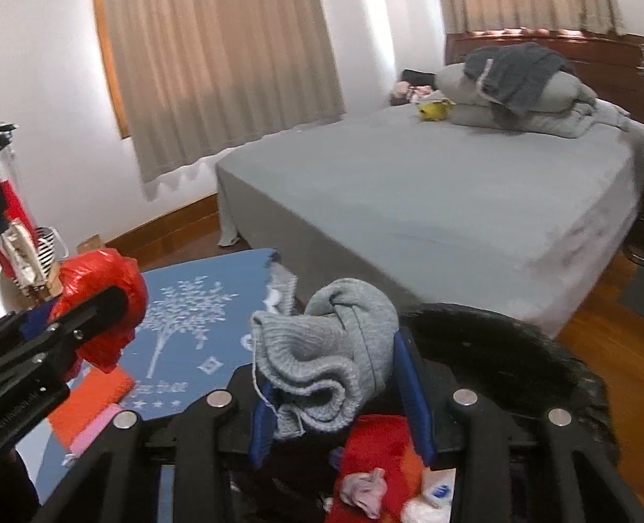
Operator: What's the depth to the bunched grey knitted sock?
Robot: 0.10 m
